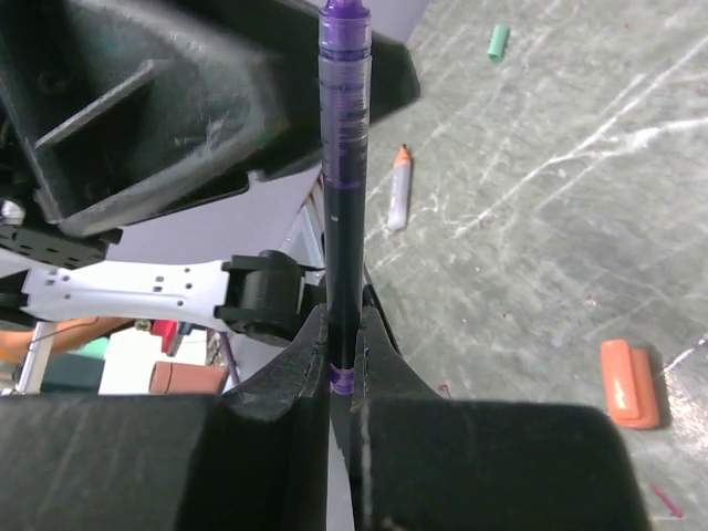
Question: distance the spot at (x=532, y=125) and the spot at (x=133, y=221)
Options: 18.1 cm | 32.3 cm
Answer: 32.3 cm

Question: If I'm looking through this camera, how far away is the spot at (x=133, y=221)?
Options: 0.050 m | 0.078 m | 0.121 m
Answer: 0.121 m

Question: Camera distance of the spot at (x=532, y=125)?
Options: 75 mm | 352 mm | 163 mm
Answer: 352 mm

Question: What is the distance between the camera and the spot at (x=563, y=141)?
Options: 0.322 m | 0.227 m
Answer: 0.322 m

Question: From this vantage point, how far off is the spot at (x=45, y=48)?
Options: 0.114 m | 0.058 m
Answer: 0.114 m

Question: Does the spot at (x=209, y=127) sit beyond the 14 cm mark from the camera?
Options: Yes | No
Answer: No

